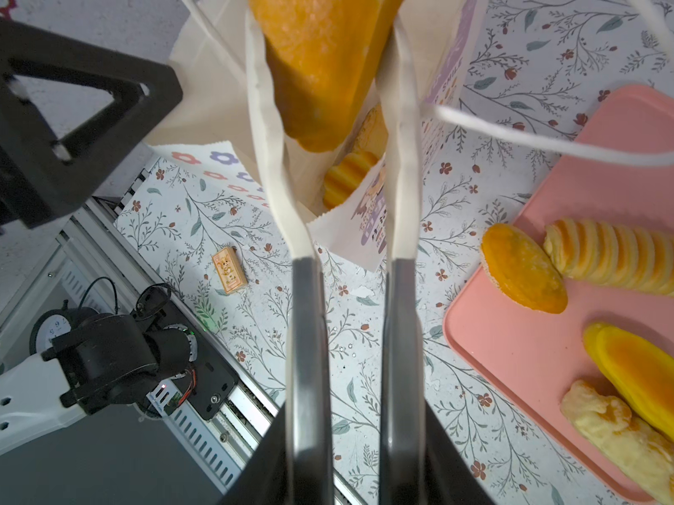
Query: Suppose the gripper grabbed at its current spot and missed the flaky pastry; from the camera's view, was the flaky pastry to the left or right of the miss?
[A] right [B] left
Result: A
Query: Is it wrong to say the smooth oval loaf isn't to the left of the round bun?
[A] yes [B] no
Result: B
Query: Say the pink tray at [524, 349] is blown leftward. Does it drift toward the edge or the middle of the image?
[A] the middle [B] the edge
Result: A
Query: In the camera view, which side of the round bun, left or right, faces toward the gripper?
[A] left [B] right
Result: A
